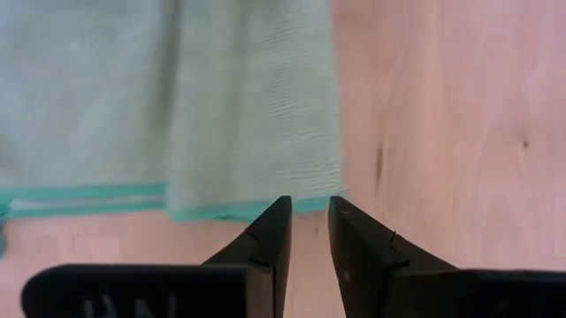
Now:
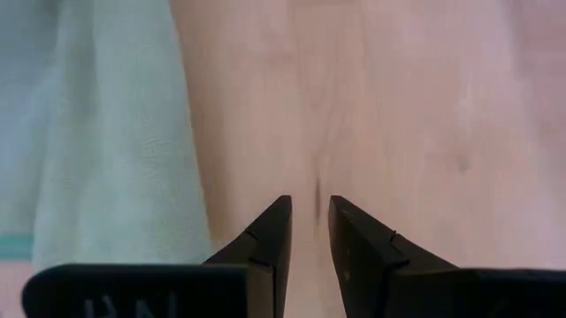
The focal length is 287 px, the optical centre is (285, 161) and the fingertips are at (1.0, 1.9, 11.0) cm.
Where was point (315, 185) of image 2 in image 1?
[378, 149]
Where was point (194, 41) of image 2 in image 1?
out of view
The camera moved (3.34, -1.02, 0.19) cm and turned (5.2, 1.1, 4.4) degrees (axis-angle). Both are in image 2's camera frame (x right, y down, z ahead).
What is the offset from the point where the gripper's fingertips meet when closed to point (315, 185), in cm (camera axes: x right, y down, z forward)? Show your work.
Same point in image 1: (378, 149)
Lens distortion: small
Without the rotation = (378, 149) rotated by (-5.2, -1.1, -4.4) degrees = (372, 168)
Disparity in x = 372 - 315 = 57 px
Pixels from centre = 372 - 285 = 87 px
Depth = (focal length × move right - pixels from centre × move ahead) / disparity = (287 × 3.34 - 87 × 0.19) / 57 = (958.58 - 16.53) / 57 = 942.05 / 57 = 16.5 cm
Right of the camera = (x - centre x) × depth / focal length = (315 - 285) × 16.5 / 287 = 1.7 cm
Down from the camera = (y - centre y) × depth / focal length = (185 - 161) × 16.5 / 287 = 1.4 cm
Offset = (right, down, depth) - fingertips = (1.7, 1.4, 16.5) - (1.0, 1.9, 11.0) = (0.7, -0.5, 5.5) cm
Between the fingers? no
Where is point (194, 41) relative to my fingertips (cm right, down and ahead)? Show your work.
Same point in image 1: out of view, so can't triangulate
Depth by eye ≈ 17.9 cm
Right of the camera = (x - centre x) × depth / focal length = (194 - 285) × 17.9 / 287 = -5.7 cm
Down from the camera = (y - centre y) × depth / focal length = (41 - 161) × 17.9 / 287 = -7.5 cm
Offset = (right, down, depth) - fingertips = (-5.7, -7.5, 17.9) - (1.0, 1.9, 11.0) = (-6.7, -9.4, 6.9) cm
Between the fingers? no
